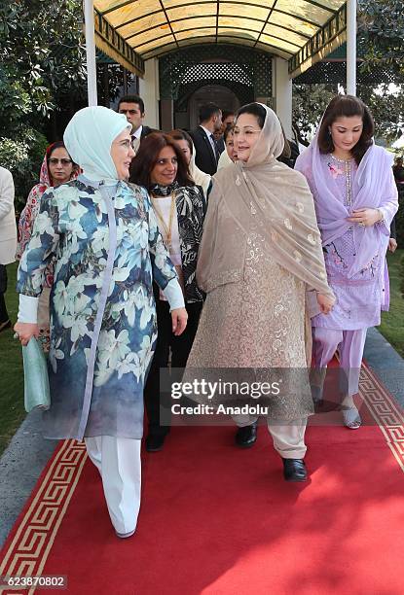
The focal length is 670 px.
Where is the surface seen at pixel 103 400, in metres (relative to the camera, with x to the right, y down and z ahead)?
(-0.40, 0.41, 2.71)

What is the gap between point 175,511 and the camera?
9.90ft

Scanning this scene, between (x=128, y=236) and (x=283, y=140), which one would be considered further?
(x=283, y=140)

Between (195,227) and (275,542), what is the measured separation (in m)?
1.72

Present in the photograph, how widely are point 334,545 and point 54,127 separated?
13531 millimetres

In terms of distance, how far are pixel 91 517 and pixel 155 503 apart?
0.99 ft

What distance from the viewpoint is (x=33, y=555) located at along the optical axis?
2688mm

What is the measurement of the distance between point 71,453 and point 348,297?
176cm

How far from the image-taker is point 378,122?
1792 centimetres

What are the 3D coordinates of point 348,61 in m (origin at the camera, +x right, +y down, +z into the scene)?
(1.30, -2.10, 5.99)

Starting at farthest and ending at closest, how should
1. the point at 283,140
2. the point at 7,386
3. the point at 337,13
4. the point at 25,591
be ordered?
1. the point at 337,13
2. the point at 7,386
3. the point at 283,140
4. the point at 25,591

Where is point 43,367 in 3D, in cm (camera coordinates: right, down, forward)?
(-65, 28, 274)

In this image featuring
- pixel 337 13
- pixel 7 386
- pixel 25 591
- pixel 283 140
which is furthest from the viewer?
pixel 337 13

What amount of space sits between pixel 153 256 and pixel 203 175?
1557mm

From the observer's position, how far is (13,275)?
9.50m

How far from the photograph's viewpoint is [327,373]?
484 centimetres

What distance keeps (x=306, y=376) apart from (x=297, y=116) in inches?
762

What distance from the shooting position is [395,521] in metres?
2.90

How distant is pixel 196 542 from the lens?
2.77 meters

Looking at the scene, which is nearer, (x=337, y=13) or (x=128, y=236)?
(x=128, y=236)

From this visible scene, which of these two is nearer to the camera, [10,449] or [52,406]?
[52,406]

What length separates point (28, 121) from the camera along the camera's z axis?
1230 cm

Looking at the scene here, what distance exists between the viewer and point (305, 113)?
867 inches
